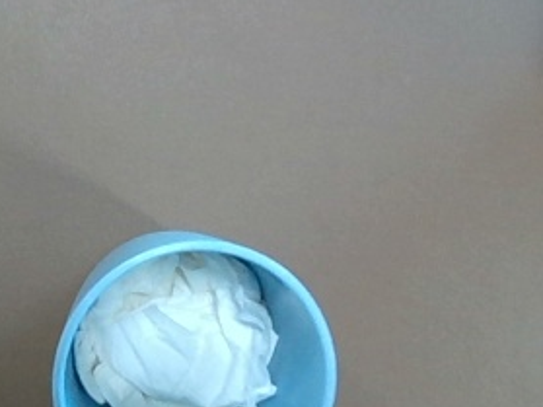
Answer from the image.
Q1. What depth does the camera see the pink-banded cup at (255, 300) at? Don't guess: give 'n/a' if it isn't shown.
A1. n/a

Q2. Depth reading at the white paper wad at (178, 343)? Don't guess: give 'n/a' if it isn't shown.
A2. I'd estimate 9in.

